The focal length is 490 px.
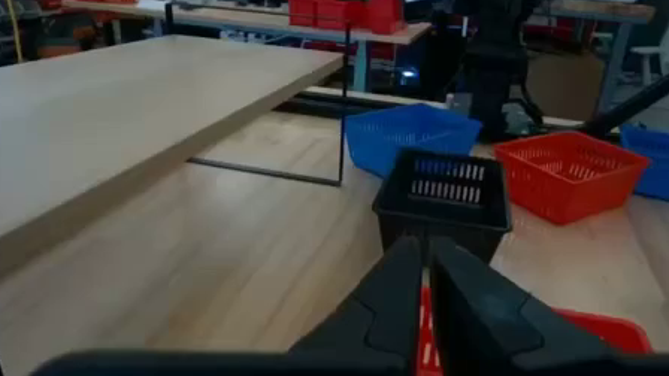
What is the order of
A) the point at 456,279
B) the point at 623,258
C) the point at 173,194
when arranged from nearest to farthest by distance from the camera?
1. the point at 456,279
2. the point at 623,258
3. the point at 173,194

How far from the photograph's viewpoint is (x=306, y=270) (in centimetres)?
40.4

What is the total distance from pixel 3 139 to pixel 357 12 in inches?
82.59

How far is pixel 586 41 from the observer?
239.4 centimetres

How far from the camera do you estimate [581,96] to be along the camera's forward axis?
2163mm

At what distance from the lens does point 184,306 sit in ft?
1.19

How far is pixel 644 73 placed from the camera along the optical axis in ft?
10.51

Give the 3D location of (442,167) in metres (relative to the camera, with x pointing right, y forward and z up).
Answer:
(0.116, 0.508, 0.022)

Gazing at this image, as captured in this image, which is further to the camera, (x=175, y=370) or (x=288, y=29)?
(x=288, y=29)

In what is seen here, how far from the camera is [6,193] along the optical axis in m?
0.19

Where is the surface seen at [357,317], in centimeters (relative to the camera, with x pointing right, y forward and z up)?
(0.3, 6.9, -1.8)

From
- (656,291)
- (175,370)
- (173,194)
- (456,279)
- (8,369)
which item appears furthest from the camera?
(173,194)

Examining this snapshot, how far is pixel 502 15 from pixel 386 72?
109.69 inches

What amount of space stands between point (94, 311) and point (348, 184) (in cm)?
28.6

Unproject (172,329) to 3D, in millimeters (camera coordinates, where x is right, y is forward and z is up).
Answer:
(-108, 341, -95)

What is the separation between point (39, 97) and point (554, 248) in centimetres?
42.6

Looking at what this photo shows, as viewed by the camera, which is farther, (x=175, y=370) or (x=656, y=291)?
(x=656, y=291)

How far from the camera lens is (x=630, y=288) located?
0.39 m

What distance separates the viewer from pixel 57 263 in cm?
40.5

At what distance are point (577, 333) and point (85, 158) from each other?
0.22 meters

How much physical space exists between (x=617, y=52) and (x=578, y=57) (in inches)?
7.60

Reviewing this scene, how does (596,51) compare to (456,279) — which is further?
(596,51)

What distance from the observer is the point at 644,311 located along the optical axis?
36.6 cm
